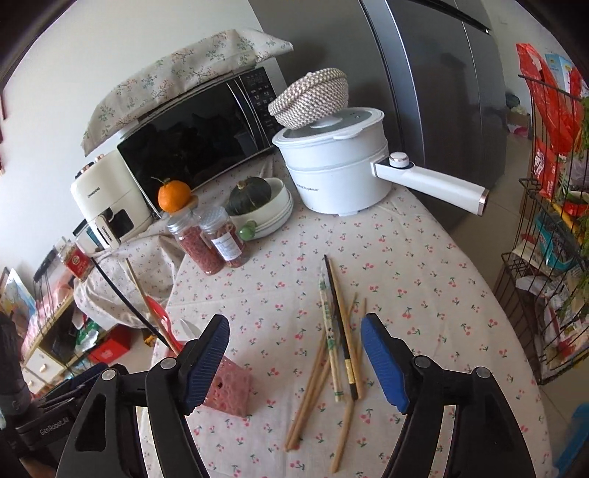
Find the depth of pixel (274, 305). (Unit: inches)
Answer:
I'd say 14.1 inches.
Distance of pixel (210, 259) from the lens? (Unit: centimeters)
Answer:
44.5 centimeters, roughly.
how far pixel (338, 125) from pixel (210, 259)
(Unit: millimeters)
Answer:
That's roughly 364 millimeters.
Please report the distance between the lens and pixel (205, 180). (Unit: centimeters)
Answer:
Depth: 56.4 centimeters.
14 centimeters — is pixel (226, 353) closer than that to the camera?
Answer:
Nope
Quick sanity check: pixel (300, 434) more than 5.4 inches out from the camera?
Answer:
Yep
